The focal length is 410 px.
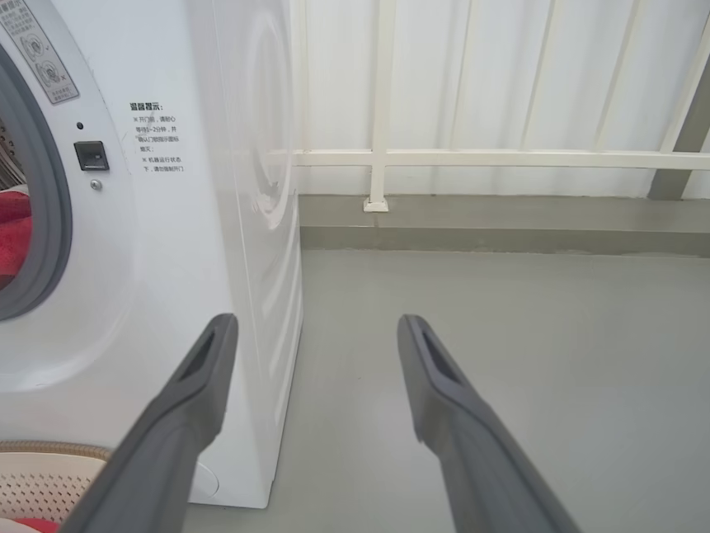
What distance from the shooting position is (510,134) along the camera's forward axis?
1187mm

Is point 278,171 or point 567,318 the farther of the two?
point 567,318

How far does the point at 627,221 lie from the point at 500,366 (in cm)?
69.9

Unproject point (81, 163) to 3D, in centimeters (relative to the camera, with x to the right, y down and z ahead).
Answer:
(-20.3, -7.7, 28.2)

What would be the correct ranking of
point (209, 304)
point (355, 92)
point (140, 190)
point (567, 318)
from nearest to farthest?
point (140, 190)
point (209, 304)
point (567, 318)
point (355, 92)

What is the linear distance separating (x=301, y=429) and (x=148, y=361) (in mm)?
326

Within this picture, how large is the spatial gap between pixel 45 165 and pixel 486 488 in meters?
0.350

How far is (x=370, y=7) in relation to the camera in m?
1.017

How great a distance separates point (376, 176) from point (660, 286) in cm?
72.8

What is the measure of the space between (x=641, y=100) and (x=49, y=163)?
4.561 feet

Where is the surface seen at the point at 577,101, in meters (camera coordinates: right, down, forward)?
(0.572, -0.426, 1.153)

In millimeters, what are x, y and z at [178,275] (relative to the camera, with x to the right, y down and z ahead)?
(-140, 6, 308)

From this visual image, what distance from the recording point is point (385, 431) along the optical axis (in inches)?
24.34

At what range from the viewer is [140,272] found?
0.307 metres

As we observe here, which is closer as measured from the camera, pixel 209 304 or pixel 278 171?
pixel 209 304

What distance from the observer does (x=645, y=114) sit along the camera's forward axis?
3.958 ft

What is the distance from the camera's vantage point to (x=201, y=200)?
280 millimetres

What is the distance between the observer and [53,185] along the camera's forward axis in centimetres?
28.9

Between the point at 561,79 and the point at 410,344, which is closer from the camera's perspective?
the point at 410,344

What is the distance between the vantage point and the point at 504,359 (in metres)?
0.775

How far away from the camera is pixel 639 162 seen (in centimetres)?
120.1

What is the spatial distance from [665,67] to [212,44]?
1.306m

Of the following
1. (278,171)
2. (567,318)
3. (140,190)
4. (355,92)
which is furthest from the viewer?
(355,92)
